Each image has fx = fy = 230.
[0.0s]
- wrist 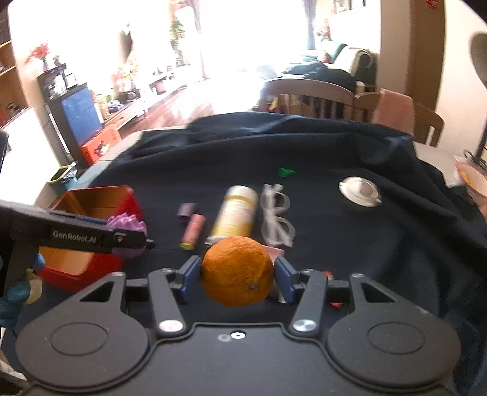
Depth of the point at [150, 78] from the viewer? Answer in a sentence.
Looking through the camera, the point at [150, 78] is about 297.9cm away.
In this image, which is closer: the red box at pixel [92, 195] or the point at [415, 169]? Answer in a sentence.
Of the red box at pixel [92, 195] and the point at [415, 169], the shallower in depth is the point at [415, 169].
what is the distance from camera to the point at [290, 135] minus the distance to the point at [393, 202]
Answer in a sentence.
The camera's distance to the point at [290, 135] is greater than its distance to the point at [393, 202] by 9.6cm.
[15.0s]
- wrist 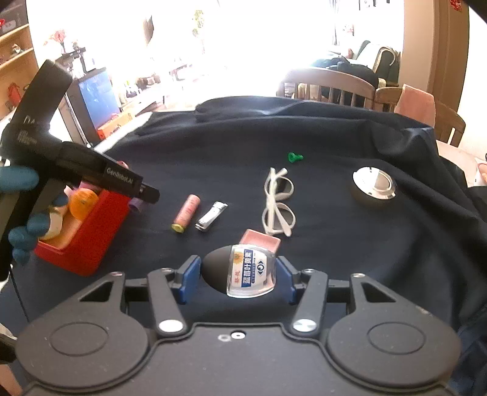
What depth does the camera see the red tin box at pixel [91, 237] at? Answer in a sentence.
The range from the camera to the red tin box at pixel [91, 237] is 25.8cm.
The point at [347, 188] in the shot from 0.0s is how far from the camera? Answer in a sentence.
The depth at the point at [347, 188] in the shot from 0.0s is 35.3cm.
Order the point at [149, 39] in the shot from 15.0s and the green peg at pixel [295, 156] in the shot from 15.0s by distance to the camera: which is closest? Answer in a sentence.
Of the point at [149, 39] in the shot from 15.0s and the green peg at pixel [295, 156] in the shot from 15.0s, the camera is closer to the green peg at pixel [295, 156] in the shot from 15.0s.
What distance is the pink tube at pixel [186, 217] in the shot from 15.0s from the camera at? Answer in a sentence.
The camera is separated from the pink tube at pixel [186, 217] in the shot from 15.0s by 30.4cm.
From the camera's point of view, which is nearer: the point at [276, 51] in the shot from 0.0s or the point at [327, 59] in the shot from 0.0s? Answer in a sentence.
When the point at [276, 51] in the shot from 0.0s and the point at [327, 59] in the shot from 0.0s are compared by distance to the camera, the closer is the point at [327, 59] in the shot from 0.0s.
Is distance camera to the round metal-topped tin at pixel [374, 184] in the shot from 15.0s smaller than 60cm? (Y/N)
Y
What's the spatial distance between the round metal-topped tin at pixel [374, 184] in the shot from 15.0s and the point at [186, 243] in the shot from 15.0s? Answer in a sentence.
The round metal-topped tin at pixel [374, 184] in the shot from 15.0s and the point at [186, 243] in the shot from 15.0s sit about 28.0cm from each other.
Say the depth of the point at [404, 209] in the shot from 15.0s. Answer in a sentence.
The point at [404, 209] in the shot from 15.0s is at a depth of 27.0cm.
